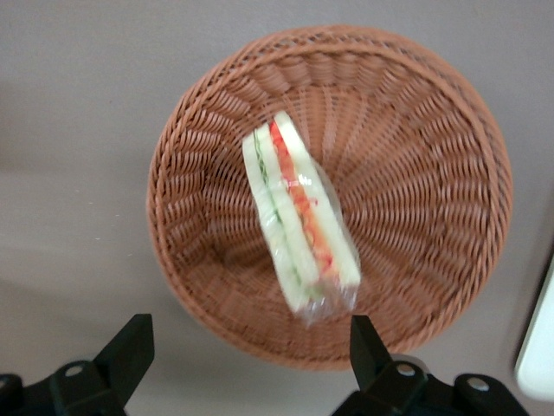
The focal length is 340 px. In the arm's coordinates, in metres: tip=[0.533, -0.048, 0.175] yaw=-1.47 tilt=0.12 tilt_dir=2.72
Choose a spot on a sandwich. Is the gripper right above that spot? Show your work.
Sandwich: at (299, 222)
Going straight down, the gripper lands at: (276, 218)
Offset right in the image ~ 0.021 m
Offset up in the image ~ 0.027 m
Image right, in the arm's axes = (cos(yaw), sin(yaw)) = (cos(-1.47), sin(-1.47)) = (0.101, -0.995)
Image up, in the arm's axes = (-sin(yaw), cos(yaw)) = (0.995, 0.101)
Move = offset right * image right + offset up * image up = 0.021 * (0.101, -0.995) + 0.027 * (0.995, 0.101) = (0.029, -0.018) m
New position = tip + move = (0.533, -0.048) + (0.029, -0.018) = (0.562, -0.066) m
Length of the move = sqrt(0.029**2 + (-0.018)**2) = 0.034 m
Lined up (within 0.02 m)? 0.034 >= 0.02, so no
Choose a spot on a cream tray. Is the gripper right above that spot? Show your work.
Cream tray: at (538, 346)
Going straight down, the gripper lands at: (276, 218)
Offset right in the image ~ 0.277 m
Offset up in the image ~ -0.141 m
Image right, in the arm's axes = (cos(yaw), sin(yaw)) = (cos(-1.47), sin(-1.47)) = (0.101, -0.995)
Image up, in the arm's axes = (-sin(yaw), cos(yaw)) = (0.995, 0.101)
Move = offset right * image right + offset up * image up = 0.277 * (0.101, -0.995) + (-0.141) * (0.995, 0.101) = (-0.112, -0.290) m
New position = tip + move = (0.533, -0.048) + (-0.112, -0.290) = (0.421, -0.338) m
Length of the move = sqrt((-0.112)**2 + (-0.290)**2) = 0.311 m
Lined up (within 0.02 m)? 0.311 >= 0.02, so no
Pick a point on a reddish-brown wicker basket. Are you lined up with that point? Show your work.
Reddish-brown wicker basket: at (416, 198)
Going straight down, the gripper lands at: (276, 218)
Offset right in the image ~ 0.128 m
Offset up in the image ~ 0.023 m
Image right, in the arm's axes = (cos(yaw), sin(yaw)) = (cos(-1.47), sin(-1.47)) = (0.101, -0.995)
Image up, in the arm's axes = (-sin(yaw), cos(yaw)) = (0.995, 0.101)
Move = offset right * image right + offset up * image up = 0.128 * (0.101, -0.995) + 0.023 * (0.995, 0.101) = (0.036, -0.125) m
New position = tip + move = (0.533, -0.048) + (0.036, -0.125) = (0.569, -0.173) m
Length of the move = sqrt(0.036**2 + (-0.125)**2) = 0.130 m
Lined up (within 0.02 m)? 0.130 >= 0.02, so no
